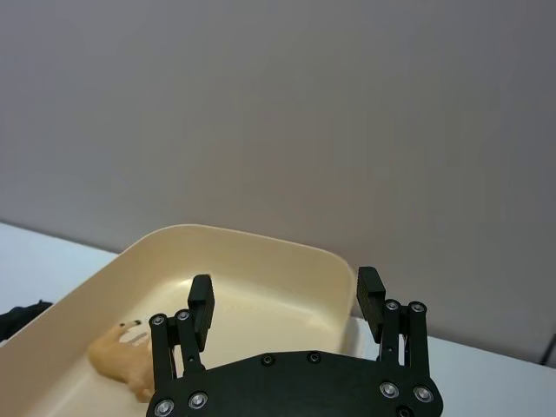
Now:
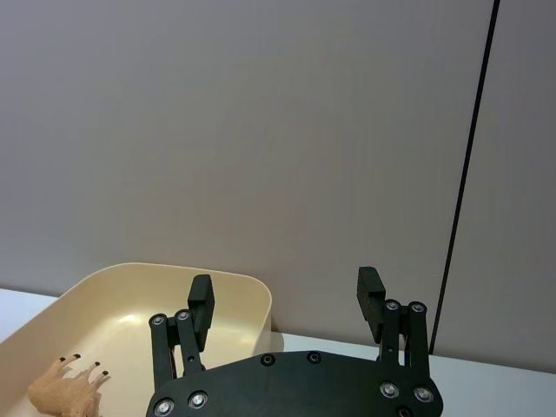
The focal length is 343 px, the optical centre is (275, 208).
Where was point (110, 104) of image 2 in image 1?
[177, 35]
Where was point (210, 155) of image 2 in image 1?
[294, 101]
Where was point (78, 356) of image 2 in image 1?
[138, 321]
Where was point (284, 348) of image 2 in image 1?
[360, 334]
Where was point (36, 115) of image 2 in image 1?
[95, 50]
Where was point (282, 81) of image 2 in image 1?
out of view
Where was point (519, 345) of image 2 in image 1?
out of view
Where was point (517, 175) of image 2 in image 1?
out of view
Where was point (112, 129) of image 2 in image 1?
[178, 67]
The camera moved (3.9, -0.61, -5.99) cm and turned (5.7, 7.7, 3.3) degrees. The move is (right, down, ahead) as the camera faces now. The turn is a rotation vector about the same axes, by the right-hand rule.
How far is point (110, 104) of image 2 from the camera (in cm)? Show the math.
Match in image 1: (177, 35)
Lens distortion: small
Without the rotation = (177, 35) rotated by (-5.7, -7.7, -3.3) degrees = (121, 76)
Parallax in y = 76 - 104 = -28 px
Pixels from centre = 76 - 208 = -132 px
Depth = (focal length × move down - pixels from centre × move ahead) / parallax = (343 × (-0.61) - (-132) × (-5.99)) / (-28) = (-209.23 - 790.68) / (-28) = -999.91 / (-28) = 35.7 cm
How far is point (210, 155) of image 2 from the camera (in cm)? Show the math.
Match in image 1: (294, 101)
Lens distortion: small
Without the rotation = (294, 101) rotated by (-5.7, -7.7, -3.3) degrees = (243, 138)
Parallax in x = 243 - 210 = 33 px
Pixels from centre = 243 - 275 = -32 px
Depth = (focal length × move right - pixels from centre × move ahead) / parallax = (343 × 3.9 - (-32) × (-5.99)) / 33 = (1337.7 - 191.68) / 33 = 1146.02 / 33 = 34.7 cm
